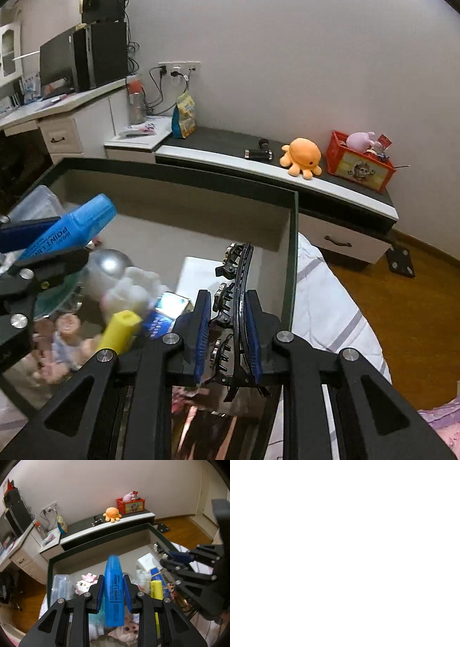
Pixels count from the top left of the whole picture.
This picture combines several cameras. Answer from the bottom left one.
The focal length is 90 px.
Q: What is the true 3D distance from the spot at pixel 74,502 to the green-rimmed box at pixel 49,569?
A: 39.9 inches
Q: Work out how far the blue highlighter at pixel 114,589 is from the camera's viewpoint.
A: 3.9 inches
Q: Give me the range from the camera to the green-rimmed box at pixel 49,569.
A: 6.7 inches
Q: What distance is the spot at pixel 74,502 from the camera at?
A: 34.2 inches
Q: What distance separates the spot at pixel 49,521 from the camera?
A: 34.5 inches
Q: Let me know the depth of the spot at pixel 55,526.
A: 38.1 inches
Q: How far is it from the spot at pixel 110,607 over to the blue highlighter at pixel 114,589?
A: 0.9 inches
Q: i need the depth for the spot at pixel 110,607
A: 3.4 inches
